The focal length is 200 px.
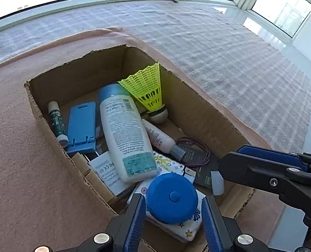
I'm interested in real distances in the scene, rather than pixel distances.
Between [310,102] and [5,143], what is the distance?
2.657 feet

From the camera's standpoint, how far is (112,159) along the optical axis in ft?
0.680

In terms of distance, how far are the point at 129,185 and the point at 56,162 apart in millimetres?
98

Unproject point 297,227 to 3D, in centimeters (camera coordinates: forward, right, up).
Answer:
(24.1, 22.7, -16.1)

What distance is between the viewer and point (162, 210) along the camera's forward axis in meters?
0.169

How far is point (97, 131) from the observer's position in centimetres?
24.2

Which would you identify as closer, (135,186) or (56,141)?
(56,141)

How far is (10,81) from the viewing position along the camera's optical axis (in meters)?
0.280

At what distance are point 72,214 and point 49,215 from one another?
0.026 m

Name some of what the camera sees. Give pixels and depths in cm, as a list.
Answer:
- blue round tape measure (171, 198): 17.7 cm
- patterned tissue pack (189, 226): 17.8 cm
- cardboard box (207, 115): 25.9 cm

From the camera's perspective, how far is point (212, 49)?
0.522 m

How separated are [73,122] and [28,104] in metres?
0.094

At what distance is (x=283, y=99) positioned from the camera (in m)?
0.480

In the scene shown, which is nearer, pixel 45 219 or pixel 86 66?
pixel 45 219

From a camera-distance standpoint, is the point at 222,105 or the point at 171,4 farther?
the point at 171,4

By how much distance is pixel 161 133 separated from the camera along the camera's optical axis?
9.95 inches

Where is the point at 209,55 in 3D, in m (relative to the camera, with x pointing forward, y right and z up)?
(0.495, 0.135, 0.186)

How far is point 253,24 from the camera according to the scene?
0.969 m
